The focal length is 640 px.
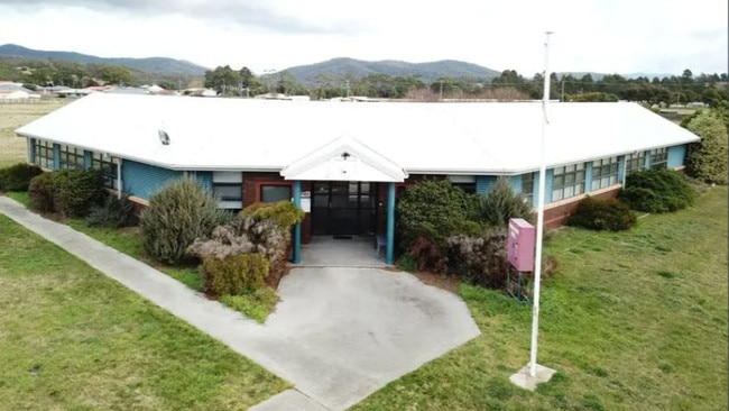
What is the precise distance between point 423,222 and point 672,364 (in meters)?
6.96

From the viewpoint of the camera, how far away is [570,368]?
1110cm

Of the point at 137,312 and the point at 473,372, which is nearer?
the point at 473,372

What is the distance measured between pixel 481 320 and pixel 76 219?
48.4 ft

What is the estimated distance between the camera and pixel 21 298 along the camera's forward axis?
13.9 meters

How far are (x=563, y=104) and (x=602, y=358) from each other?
62.8ft

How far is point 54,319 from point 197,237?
424cm

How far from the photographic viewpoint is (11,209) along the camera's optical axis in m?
23.3

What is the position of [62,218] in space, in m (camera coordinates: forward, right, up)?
(21.56, -10.26, -0.44)

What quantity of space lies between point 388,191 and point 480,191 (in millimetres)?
3215

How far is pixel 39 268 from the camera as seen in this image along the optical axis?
16062 millimetres

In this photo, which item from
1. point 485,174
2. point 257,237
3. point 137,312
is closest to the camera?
point 137,312

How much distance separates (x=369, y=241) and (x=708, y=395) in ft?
36.0

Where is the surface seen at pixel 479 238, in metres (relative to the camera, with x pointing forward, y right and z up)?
(15.75, 2.85, -0.82)

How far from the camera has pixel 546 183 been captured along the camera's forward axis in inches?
849

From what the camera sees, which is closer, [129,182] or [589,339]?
[589,339]

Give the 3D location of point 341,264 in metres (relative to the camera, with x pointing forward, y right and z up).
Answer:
(17.33, -0.63, -1.61)

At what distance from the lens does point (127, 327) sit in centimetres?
1241

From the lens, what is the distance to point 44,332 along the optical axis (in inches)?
474

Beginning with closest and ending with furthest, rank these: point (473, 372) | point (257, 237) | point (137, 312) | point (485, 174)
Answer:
point (473, 372) → point (137, 312) → point (257, 237) → point (485, 174)

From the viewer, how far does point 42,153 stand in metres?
27.2

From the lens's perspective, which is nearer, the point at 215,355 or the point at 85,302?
the point at 215,355

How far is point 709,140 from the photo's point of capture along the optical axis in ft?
110
